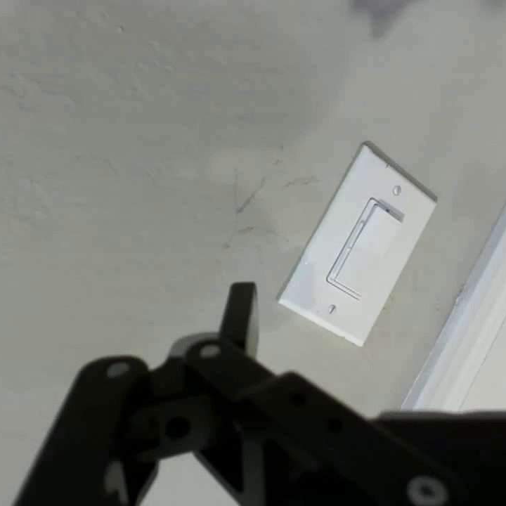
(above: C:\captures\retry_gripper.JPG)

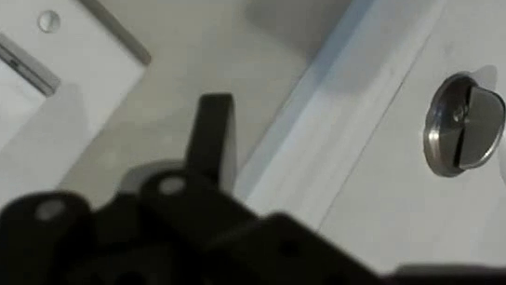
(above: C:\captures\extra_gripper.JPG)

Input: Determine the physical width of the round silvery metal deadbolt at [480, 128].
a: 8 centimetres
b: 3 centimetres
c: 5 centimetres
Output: c
